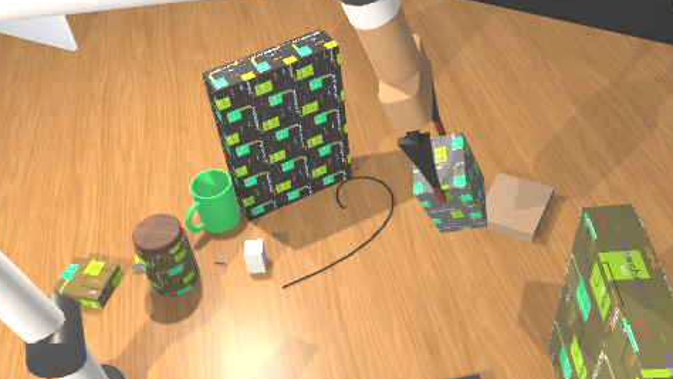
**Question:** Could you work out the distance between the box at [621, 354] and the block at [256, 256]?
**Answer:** Approximately 0.568 m

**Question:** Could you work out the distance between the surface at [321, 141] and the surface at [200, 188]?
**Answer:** Approximately 0.222 m

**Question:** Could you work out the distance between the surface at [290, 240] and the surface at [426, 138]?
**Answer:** Approximately 0.452 m

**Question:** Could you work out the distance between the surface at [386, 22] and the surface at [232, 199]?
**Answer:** Approximately 0.550 m

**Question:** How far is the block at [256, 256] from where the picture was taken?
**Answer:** Approximately 1.078 m

